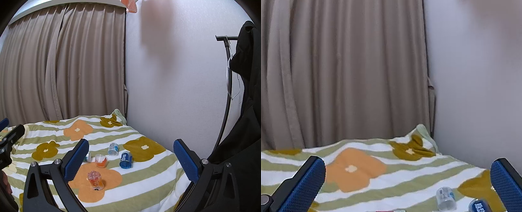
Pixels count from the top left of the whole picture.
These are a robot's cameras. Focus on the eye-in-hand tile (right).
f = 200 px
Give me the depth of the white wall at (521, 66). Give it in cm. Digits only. 82.7
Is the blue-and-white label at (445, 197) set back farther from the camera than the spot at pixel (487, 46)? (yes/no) no
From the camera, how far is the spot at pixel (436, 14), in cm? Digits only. 135.9
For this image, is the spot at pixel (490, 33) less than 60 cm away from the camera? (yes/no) no
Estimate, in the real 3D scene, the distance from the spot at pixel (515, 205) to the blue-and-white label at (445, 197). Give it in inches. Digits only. 22.5
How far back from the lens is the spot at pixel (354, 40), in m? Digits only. 1.331
